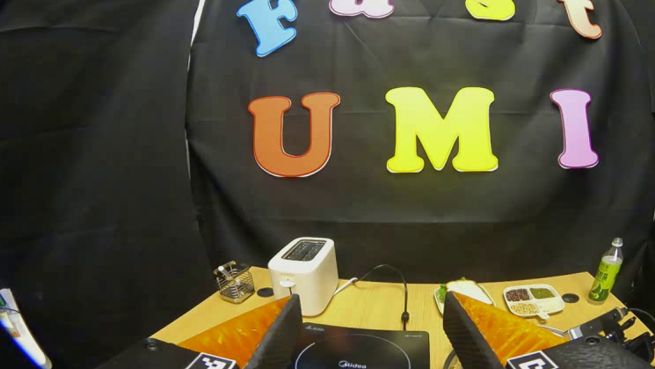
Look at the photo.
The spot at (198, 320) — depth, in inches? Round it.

22 inches.

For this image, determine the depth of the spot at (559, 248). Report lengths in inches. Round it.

26 inches.

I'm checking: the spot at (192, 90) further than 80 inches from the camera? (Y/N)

N.

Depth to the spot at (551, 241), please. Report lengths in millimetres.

659 millimetres.

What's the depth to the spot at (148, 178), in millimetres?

752 millimetres.

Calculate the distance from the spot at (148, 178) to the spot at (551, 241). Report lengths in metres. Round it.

1.28 metres.

